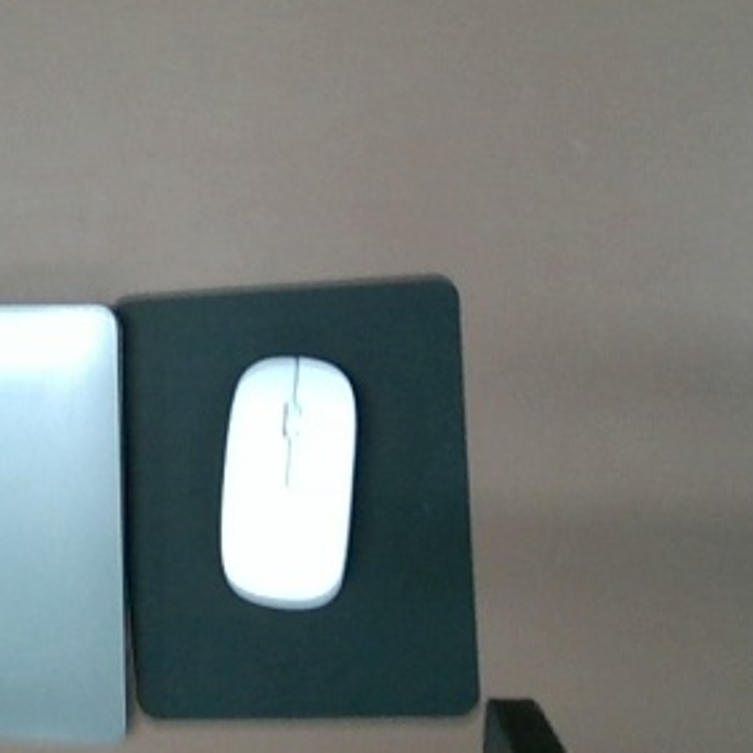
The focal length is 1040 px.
What's the biggest dimension of the mouse at column 292, row 409? Report lengths in cm. Digits only.

11.6

Hey, how wide's the mouse at column 292, row 409? Report lengths in cm. Digits only.

5.8

Estimate the camera's range to the mouse at column 292, row 409. Report lengths in cm. Digits only.

46.8

